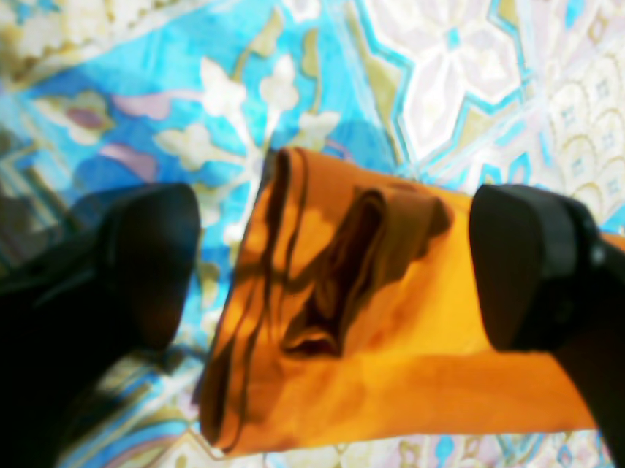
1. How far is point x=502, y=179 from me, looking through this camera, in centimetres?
17.0 cm
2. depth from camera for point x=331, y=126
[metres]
0.132 m
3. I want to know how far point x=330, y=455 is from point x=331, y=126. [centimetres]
12.7 cm
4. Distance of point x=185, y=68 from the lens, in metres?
0.111 m
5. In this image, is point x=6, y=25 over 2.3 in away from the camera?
yes
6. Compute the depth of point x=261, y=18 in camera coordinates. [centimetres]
11.6 cm
